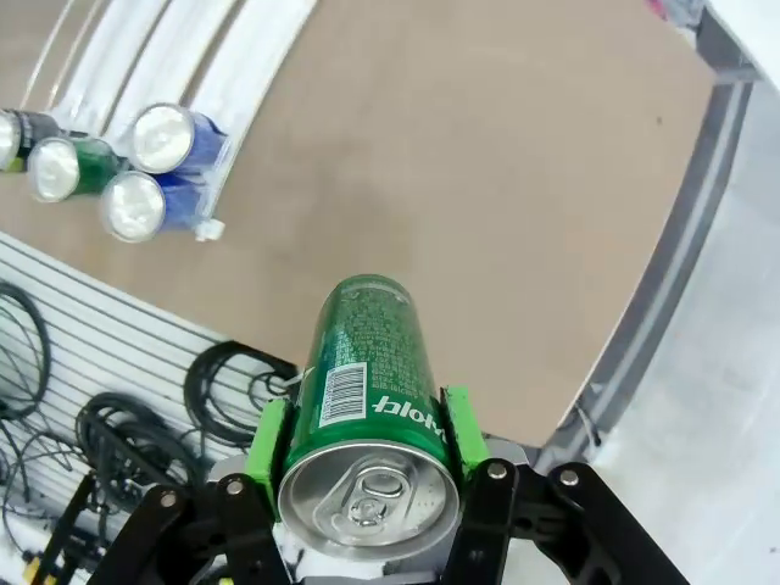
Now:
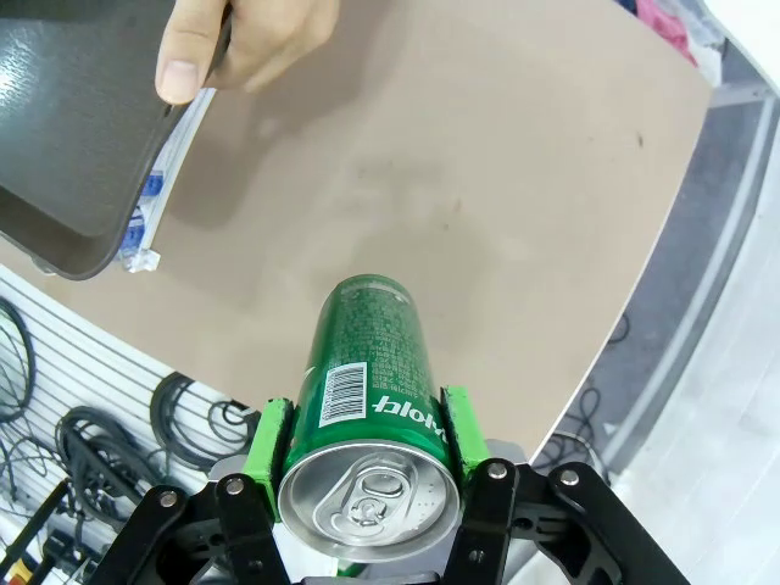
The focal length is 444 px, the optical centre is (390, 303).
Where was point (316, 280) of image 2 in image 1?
[385, 243]
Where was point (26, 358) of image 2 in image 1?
[40, 348]
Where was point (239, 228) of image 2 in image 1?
[309, 194]
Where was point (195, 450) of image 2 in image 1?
[233, 426]
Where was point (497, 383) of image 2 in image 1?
[544, 334]
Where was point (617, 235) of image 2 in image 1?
[640, 201]
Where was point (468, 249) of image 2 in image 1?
[522, 212]
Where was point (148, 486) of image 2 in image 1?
[182, 470]
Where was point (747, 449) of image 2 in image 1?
[732, 402]
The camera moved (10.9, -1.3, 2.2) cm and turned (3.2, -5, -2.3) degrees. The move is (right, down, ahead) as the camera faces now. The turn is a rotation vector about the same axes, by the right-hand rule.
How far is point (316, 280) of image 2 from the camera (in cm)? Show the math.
In image 1: (385, 243)
Lens distortion: small
Corrected for the turn = (385, 243) rotated by (-3.2, 5, 2.3) degrees = (426, 269)
Shift in x = 426 - 316 = 110 px
Pixels from centre = 426 - 390 = 36 px
Depth = (focal length * move right - pixels from centre * move ahead) / shift = (444 * 10.9 - 36 * 2.2) / 110 = (4839.6 - 79.2) / 110 = 4760.4 / 110 = 43.3 cm
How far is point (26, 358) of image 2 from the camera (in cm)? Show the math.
In image 1: (40, 348)
Lens distortion: too large to triangulate
Estimated depth ≈ 57.0 cm
